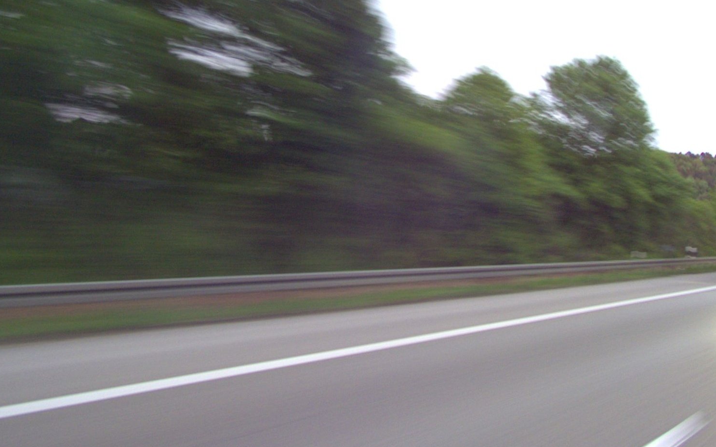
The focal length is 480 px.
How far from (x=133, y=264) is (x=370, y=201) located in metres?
7.91

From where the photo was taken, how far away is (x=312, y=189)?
1579cm

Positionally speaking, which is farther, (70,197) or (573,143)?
(573,143)

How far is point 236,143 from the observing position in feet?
51.7

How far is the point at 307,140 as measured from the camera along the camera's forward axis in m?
14.8

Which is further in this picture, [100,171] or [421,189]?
[421,189]

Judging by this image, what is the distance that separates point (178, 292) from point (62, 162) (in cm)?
556

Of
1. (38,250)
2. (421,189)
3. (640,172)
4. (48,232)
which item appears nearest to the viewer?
(48,232)

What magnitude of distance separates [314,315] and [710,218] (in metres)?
43.2

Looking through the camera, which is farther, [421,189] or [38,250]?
[421,189]

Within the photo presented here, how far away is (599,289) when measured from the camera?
14.6 m

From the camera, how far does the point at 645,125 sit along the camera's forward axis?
27818 millimetres

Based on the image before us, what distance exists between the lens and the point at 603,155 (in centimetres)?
3006

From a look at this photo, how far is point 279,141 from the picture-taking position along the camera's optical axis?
15577 millimetres

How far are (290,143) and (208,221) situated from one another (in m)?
3.16

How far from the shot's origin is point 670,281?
1796 centimetres

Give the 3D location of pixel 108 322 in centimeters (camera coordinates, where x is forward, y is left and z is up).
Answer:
(796, 404, -156)

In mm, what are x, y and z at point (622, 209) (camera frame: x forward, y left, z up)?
(27936, -15909, 813)

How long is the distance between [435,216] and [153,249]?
1050 cm

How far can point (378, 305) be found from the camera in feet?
35.3

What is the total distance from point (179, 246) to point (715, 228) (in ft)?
146

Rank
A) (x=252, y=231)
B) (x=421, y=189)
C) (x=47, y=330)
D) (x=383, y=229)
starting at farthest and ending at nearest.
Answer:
(x=383, y=229) → (x=421, y=189) → (x=252, y=231) → (x=47, y=330)

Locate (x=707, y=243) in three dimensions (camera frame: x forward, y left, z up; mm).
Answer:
(37008, -28129, -1500)
